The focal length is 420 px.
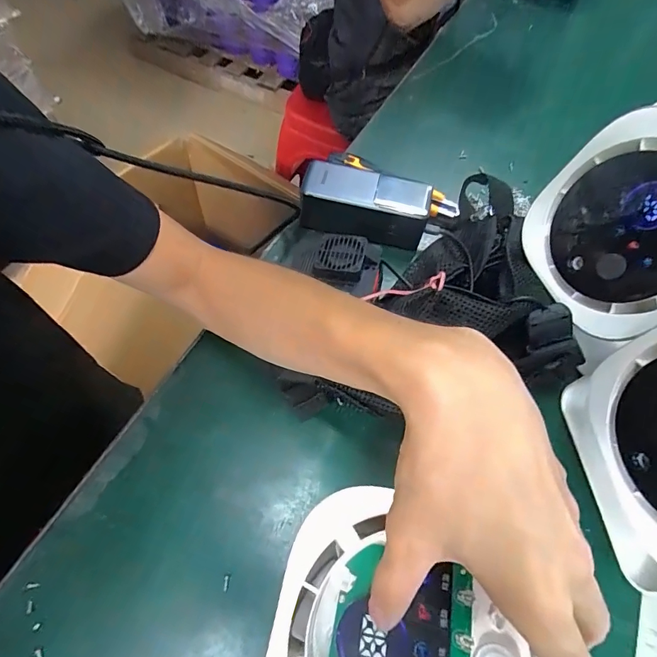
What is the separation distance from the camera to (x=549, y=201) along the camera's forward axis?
1.212ft

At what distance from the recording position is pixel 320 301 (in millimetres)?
233

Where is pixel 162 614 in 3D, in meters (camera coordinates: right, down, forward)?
(-0.109, 0.188, 0.279)

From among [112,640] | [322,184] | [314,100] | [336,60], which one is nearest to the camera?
[112,640]

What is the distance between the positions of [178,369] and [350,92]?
2.472 feet

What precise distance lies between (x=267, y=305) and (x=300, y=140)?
91.9cm

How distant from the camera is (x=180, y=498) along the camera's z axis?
31.5cm

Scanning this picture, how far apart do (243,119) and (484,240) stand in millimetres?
1675

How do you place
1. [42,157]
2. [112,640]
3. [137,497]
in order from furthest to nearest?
[137,497]
[112,640]
[42,157]

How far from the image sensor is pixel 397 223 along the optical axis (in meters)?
0.428

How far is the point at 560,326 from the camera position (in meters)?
0.335

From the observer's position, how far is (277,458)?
0.336 meters

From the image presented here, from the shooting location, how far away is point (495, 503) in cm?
14.9

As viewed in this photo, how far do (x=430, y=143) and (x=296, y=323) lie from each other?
51.3cm

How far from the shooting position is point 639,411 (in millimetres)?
281

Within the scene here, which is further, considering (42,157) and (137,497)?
(137,497)

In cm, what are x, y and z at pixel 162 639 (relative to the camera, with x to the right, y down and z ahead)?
(-10.7, 20.0, 27.2)

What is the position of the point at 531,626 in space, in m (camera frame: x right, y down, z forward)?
(0.075, 0.110, 0.157)

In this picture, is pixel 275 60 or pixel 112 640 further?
pixel 275 60

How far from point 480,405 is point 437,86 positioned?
1.986ft

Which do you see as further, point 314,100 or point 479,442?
point 314,100

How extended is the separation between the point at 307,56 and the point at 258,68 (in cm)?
75.9

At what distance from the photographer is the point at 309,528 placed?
0.229m
